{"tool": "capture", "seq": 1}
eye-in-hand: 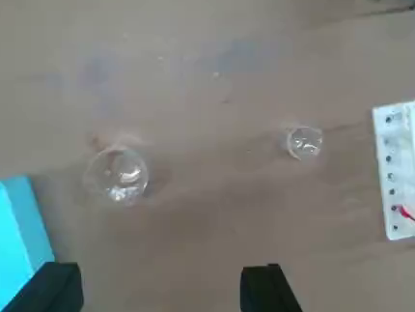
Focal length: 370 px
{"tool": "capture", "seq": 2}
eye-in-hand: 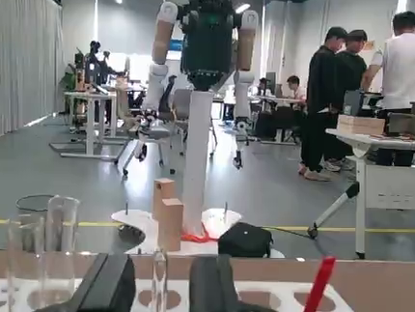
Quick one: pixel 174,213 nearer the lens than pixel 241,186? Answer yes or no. Yes.
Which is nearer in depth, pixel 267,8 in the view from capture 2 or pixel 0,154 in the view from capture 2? Pixel 0,154 in the view from capture 2.
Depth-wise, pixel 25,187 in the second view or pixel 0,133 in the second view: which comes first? Pixel 25,187 in the second view.
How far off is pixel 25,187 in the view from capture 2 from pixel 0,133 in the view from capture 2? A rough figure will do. Roughly 255 cm.
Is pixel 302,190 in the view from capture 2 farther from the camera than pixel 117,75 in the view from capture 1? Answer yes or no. Yes.
